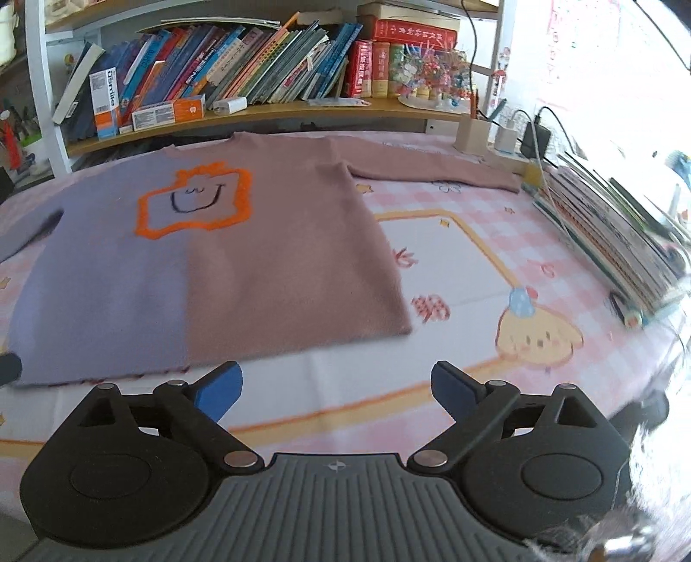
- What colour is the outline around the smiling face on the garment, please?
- Orange
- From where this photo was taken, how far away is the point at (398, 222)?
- approximately 33.7 cm
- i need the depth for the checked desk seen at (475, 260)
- approximately 29.9 cm
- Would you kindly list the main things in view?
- A long-sleeved top lies on a table, with a shelf of books behind it, a stack of papers to the right, and black gripper fingers in front.
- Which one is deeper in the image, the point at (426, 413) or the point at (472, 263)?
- the point at (472, 263)
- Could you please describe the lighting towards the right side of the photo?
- Very bright and overexposed
